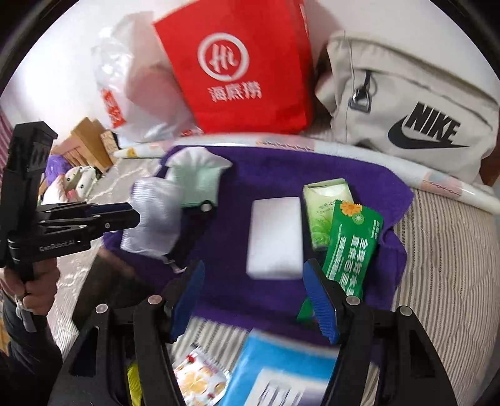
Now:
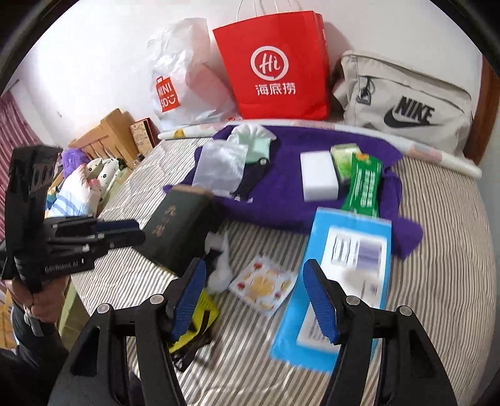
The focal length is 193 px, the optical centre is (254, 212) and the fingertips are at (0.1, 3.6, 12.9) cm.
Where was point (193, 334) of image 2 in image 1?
out of view
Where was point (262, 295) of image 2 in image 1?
[196, 392]
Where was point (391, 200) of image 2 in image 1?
[386, 285]
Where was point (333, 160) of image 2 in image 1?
[303, 213]
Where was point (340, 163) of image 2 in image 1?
[313, 219]
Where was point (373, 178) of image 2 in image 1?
[363, 249]
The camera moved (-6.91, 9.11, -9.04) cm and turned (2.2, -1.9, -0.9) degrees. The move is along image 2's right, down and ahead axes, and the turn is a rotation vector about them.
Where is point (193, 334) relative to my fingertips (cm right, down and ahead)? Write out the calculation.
Match in image 1: out of view, so can't triangulate
Depth ~ 18.0 cm
Right of the camera ~ -6.9 cm
Down from the camera ~ 14.0 cm
Offset = (right, down, depth) - fingertips = (-6.9, 14.0, 18.0) - (0.1, 3.6, 12.9) = (-7.0, 10.4, 5.1) cm
Would the fingertips close on that exact spot? no
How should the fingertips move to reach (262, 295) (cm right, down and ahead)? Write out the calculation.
Match in image 1: (196, 392)
Lens distortion: too large to triangulate
Depth ~ 21.1 cm
Right of the camera ~ 1.0 cm
Down from the camera ~ 9.8 cm
Offset = (right, down, depth) - fingertips = (1.0, 9.8, 21.1) - (0.1, 3.6, 12.9) = (0.9, 6.2, 8.2) cm
Would the fingertips close on that exact spot? no
